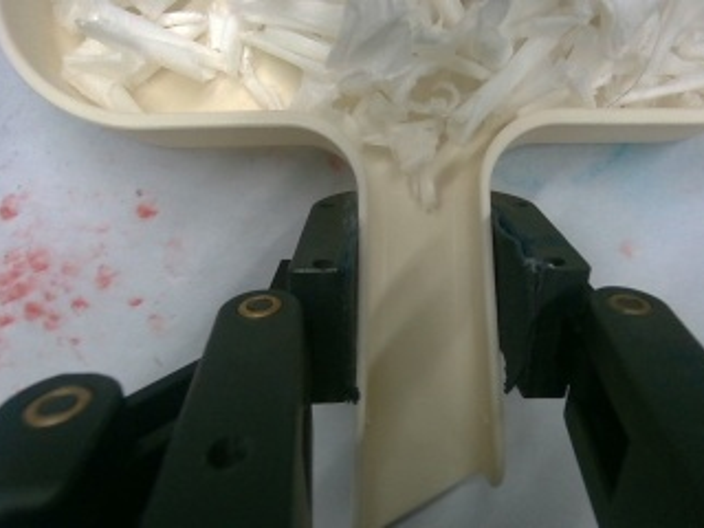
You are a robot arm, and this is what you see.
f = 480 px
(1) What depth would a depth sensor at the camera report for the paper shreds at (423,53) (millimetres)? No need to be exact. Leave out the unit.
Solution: 91
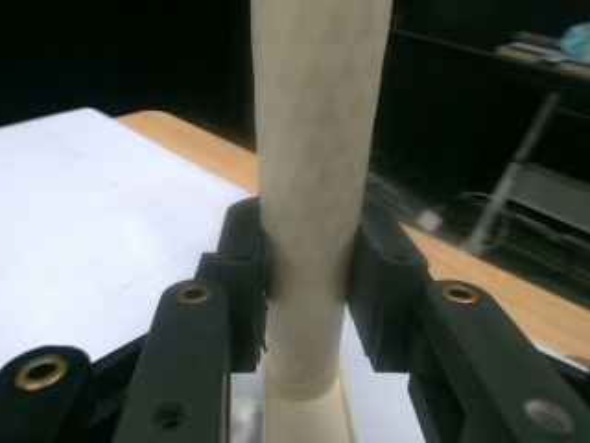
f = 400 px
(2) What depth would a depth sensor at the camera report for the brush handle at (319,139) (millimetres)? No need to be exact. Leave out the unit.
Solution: 71
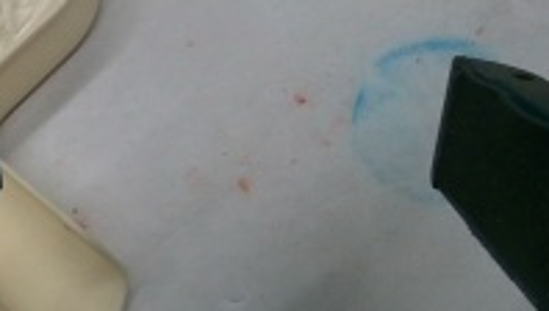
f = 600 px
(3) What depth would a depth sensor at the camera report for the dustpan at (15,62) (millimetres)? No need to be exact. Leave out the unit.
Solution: 169
